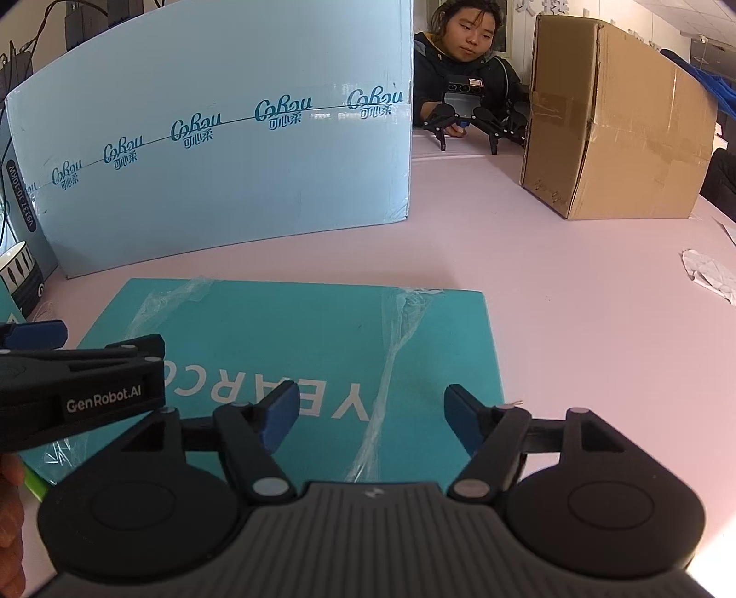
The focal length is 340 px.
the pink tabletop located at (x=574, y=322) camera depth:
0.25 metres.
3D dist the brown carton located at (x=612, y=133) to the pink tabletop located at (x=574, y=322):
0.27 metres.
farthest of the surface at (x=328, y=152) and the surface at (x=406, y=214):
The surface at (x=406, y=214).
